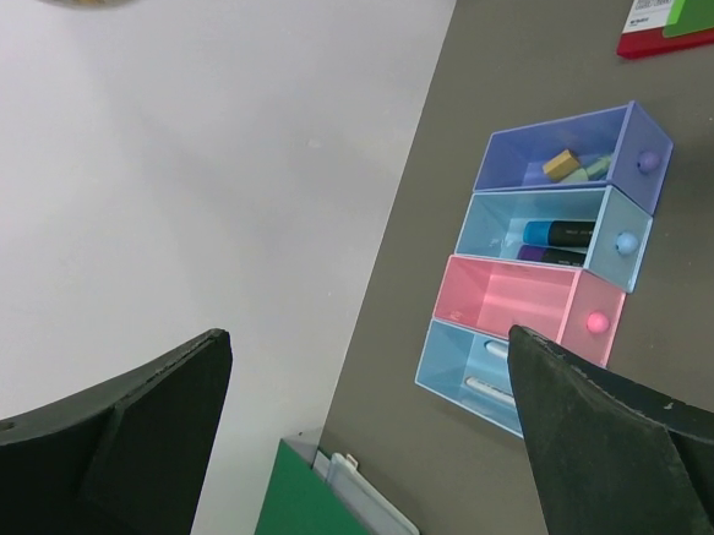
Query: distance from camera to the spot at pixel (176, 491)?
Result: 10.8 cm
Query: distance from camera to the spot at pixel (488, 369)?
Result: 53.0 cm
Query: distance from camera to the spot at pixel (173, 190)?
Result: 63.5 cm
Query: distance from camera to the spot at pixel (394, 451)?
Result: 62.0 cm
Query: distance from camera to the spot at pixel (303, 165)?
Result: 72.3 cm
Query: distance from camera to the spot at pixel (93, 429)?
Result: 7.7 cm
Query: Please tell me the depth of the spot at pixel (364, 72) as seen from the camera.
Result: 76.3 cm
